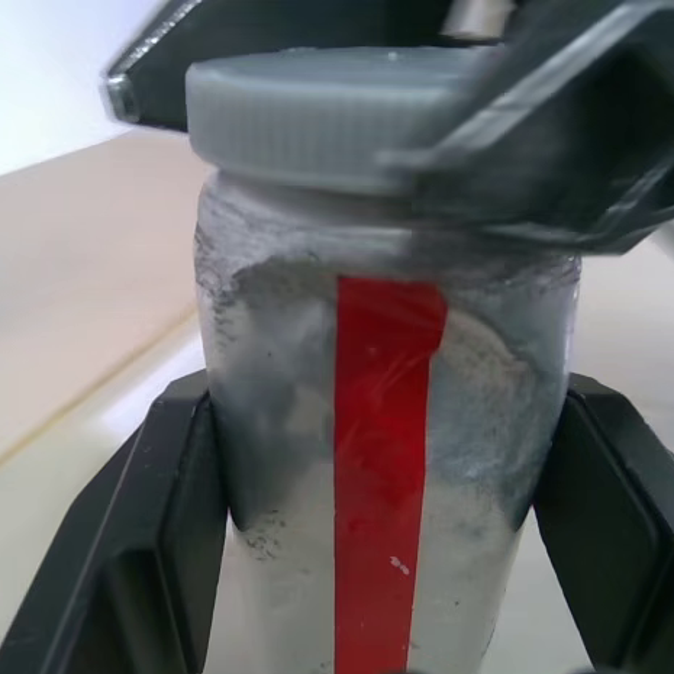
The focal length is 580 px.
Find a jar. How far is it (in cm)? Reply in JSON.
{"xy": [384, 479], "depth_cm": 7.1}
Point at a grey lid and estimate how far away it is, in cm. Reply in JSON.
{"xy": [321, 121], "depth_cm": 5.6}
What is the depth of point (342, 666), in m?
0.091
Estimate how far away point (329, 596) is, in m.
0.084
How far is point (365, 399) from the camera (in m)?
0.066
